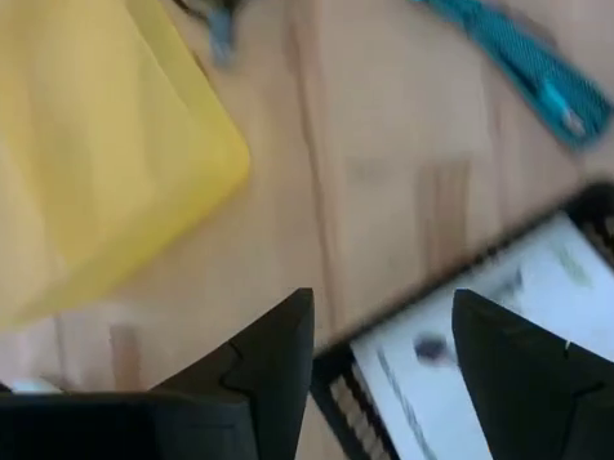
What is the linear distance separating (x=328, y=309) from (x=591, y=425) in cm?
19.6

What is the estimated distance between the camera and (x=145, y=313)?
29.4 centimetres

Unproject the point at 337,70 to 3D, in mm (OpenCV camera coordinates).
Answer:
(18, -93, 243)

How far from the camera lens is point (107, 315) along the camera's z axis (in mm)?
306

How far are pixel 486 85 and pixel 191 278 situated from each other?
212 millimetres

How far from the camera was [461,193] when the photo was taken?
8.55 inches

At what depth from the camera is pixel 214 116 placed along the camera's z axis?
27.0cm

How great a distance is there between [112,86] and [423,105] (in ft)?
0.71

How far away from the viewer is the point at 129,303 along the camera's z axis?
298 mm

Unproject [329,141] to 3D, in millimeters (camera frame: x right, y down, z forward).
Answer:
(14, -52, 245)

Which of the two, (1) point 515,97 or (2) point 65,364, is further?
(2) point 65,364

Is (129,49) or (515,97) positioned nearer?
(515,97)

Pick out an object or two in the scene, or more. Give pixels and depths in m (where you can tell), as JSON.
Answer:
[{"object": "black mesh basket", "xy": [550, 320]}, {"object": "white printed card", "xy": [588, 302], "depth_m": 0.152}]

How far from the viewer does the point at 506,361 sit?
2.92 inches

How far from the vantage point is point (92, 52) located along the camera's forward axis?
311mm

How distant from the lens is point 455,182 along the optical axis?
21.8cm

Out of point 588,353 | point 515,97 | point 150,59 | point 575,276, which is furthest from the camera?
point 150,59

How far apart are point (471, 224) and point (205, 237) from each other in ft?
0.54
